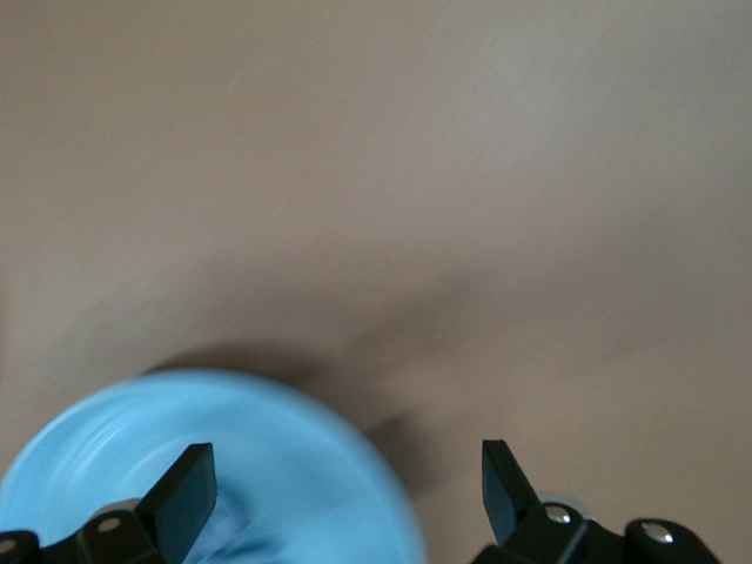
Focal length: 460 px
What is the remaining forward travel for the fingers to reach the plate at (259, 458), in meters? 0.048 m
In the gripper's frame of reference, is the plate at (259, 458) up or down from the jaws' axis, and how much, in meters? down 0.029 m
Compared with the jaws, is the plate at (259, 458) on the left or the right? left
